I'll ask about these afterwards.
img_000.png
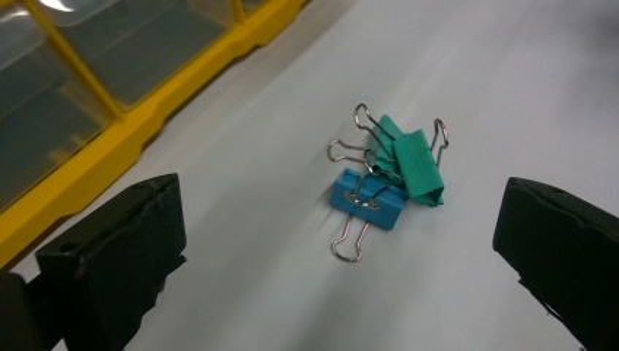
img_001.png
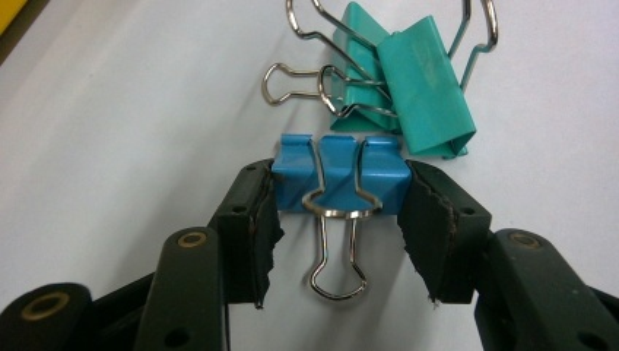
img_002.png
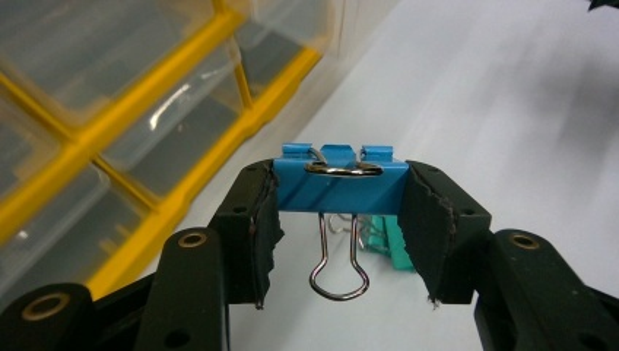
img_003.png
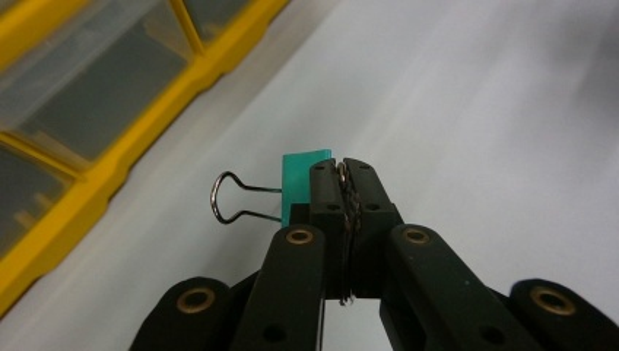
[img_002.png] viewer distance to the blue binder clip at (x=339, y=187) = 9.3cm.
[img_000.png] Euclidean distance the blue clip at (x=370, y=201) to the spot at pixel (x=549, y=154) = 14.2cm.
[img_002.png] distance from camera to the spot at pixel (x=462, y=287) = 6.9cm.
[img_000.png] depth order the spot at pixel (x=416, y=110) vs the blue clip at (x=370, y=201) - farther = The spot at pixel (x=416, y=110).
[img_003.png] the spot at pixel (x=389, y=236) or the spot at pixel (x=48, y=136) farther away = The spot at pixel (x=48, y=136).
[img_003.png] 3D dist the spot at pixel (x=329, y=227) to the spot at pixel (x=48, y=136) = 17.9cm.
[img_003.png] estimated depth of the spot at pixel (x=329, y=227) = 8.1cm.
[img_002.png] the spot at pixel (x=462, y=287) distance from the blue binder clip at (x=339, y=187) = 4.0cm.
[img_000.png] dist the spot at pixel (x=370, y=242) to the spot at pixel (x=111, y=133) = 17.6cm.
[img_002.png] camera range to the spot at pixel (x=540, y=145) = 30.2cm.
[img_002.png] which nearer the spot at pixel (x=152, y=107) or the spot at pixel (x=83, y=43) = The spot at pixel (x=83, y=43).
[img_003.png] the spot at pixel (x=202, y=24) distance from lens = 22.5cm.
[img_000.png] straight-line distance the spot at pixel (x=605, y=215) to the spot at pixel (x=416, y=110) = 18.4cm.
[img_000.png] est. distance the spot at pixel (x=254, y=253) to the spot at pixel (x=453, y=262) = 11.8cm.
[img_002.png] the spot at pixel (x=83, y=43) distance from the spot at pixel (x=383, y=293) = 24.1cm.
